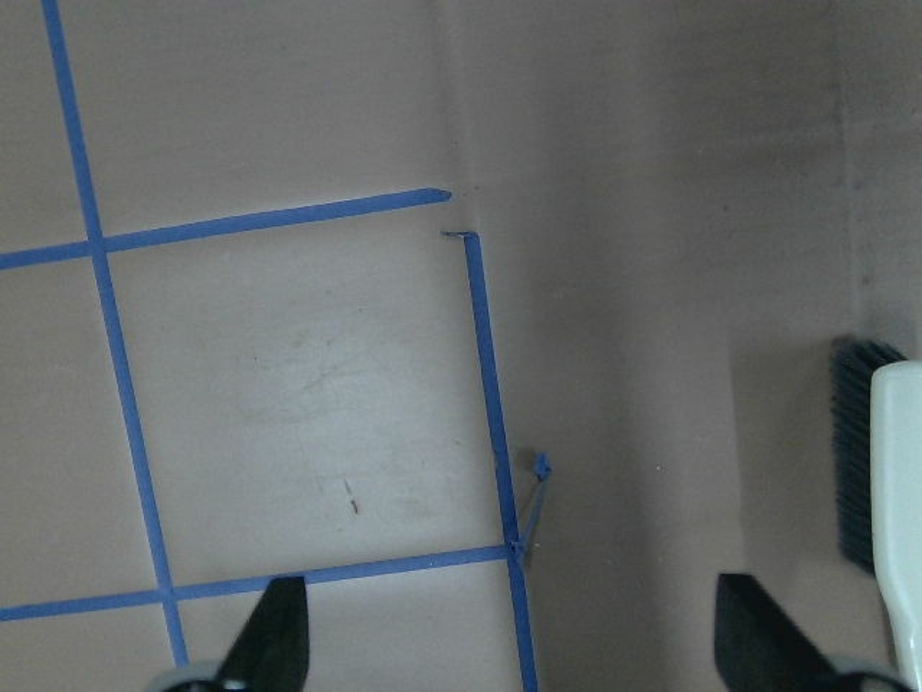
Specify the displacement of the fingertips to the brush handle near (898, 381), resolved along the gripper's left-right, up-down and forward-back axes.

right by 231 mm, then up by 14 mm, then forward by 221 mm

